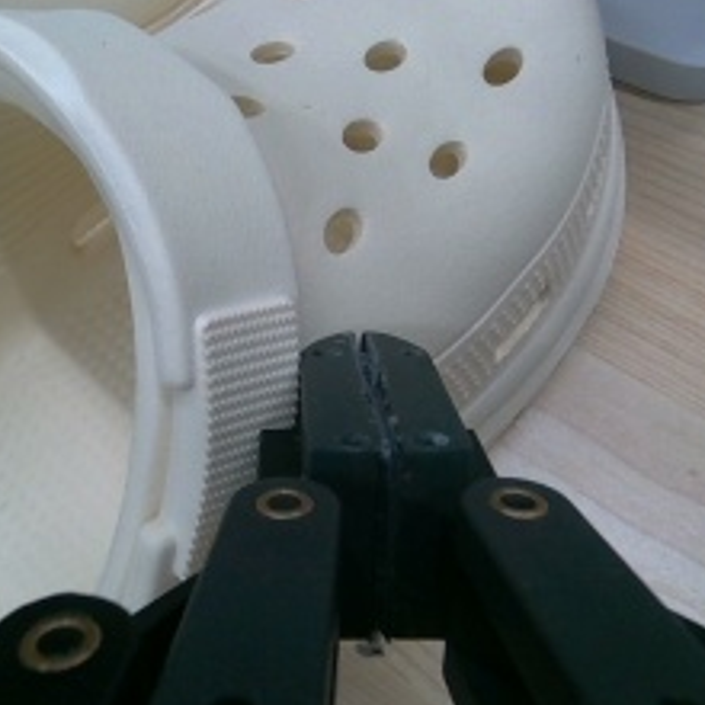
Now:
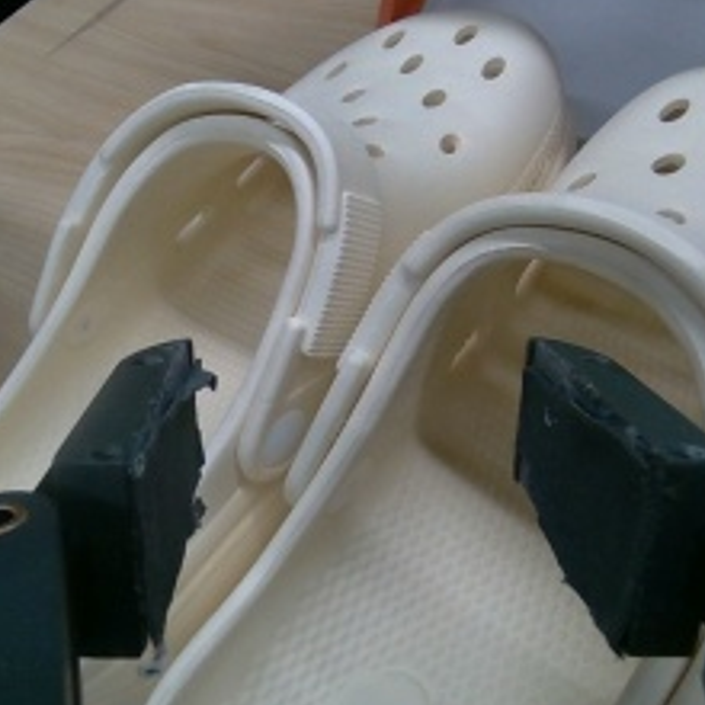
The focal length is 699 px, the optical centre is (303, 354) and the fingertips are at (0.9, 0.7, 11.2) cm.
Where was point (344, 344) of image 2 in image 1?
out of view
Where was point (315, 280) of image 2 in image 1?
out of view
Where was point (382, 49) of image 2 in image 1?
out of view
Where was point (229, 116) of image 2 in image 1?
out of view
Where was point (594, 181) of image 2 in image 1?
[222, 4]
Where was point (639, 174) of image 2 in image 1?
out of view
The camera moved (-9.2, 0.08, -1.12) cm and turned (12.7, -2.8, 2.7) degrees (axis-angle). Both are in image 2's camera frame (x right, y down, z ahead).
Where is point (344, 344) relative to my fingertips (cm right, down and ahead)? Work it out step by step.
Same point in image 1: out of view, so can't triangulate
Estimated depth ~ 16.2 cm
Right of the camera = (x - centre x) * depth / focal length = (344 - 303) * 16.2 / 699 = 1.0 cm
Down from the camera = (y - centre y) * depth / focal length = (344 - 354) * 16.2 / 699 = -0.2 cm
From the fingertips = (right, down, depth) - fingertips = (1.0, -0.2, 16.2) - (0.9, 0.7, 11.2) = (0.1, -0.9, 5.0) cm
Between the fingers? no
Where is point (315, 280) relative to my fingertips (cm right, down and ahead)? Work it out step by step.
Same point in image 1: out of view, so can't triangulate
Estimated depth ~ 15.0 cm
Right of the camera = (x - centre x) * depth / focal length = (315 - 303) * 15.0 / 699 = 0.3 cm
Down from the camera = (y - centre y) * depth / focal length = (280 - 354) * 15.0 / 699 = -1.6 cm
From the fingertips = (right, down, depth) - fingertips = (0.3, -1.6, 15.0) - (0.9, 0.7, 11.2) = (-0.6, -2.3, 3.8) cm
Between the fingers? no
